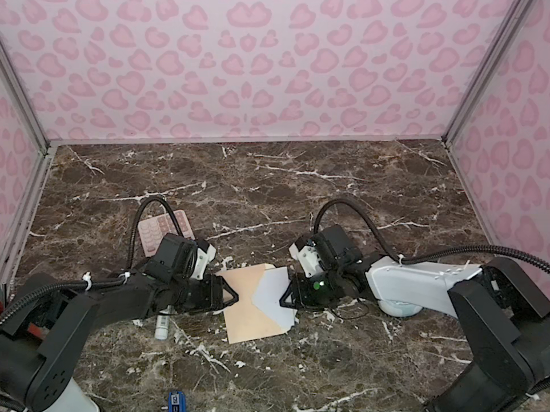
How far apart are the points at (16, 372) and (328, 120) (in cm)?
100.0
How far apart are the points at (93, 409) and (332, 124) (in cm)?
93.5
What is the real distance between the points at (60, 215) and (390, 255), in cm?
78.4
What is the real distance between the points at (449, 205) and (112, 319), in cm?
88.5
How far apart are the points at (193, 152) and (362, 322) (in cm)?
61.9
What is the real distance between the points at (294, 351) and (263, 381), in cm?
8.7
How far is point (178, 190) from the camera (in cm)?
112.1
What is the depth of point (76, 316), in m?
0.477
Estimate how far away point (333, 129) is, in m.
1.249
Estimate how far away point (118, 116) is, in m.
1.208
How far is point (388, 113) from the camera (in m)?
1.208
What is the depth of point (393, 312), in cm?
89.5
